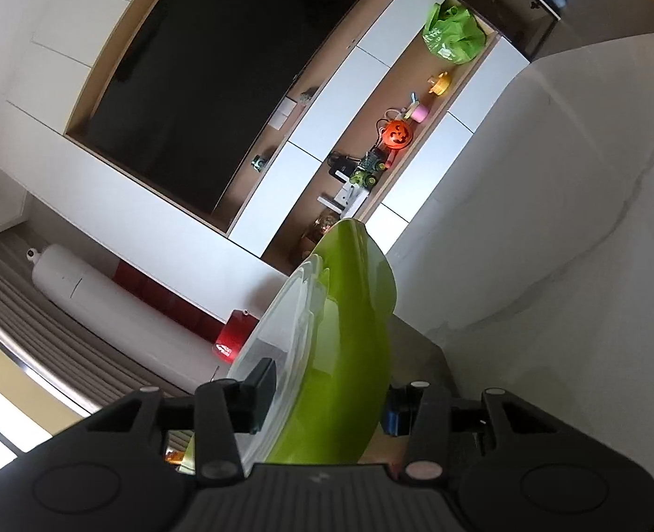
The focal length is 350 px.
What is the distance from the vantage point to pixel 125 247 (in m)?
1.64

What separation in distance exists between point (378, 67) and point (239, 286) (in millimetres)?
1273

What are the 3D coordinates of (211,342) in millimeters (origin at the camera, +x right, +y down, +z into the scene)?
(-692, 454, 1970)

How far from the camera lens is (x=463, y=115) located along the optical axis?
1.45 m

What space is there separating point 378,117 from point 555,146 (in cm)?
158.8

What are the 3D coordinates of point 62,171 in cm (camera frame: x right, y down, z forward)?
(-144.1, -54.9, 144.8)

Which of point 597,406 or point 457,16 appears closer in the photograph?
point 597,406

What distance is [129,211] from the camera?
1.57m

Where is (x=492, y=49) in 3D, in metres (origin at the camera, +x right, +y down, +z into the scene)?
(0.808, -1.069, 1.317)

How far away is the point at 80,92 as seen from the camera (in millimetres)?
1302

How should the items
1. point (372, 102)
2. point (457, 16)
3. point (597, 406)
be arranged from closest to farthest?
1. point (597, 406)
2. point (457, 16)
3. point (372, 102)

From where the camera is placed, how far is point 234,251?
1.68 m

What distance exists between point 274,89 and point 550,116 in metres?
1.46

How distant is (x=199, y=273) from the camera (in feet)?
5.61

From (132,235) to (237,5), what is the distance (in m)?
1.30

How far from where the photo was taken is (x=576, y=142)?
10.20 inches

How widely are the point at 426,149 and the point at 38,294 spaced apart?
2261 millimetres

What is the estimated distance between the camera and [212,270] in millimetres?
1705

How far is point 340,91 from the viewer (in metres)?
1.44

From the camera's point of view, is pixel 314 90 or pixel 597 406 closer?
pixel 597 406

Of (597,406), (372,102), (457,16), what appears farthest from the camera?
(372,102)

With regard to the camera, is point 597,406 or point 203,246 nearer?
point 597,406

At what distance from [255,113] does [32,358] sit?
1.68 m
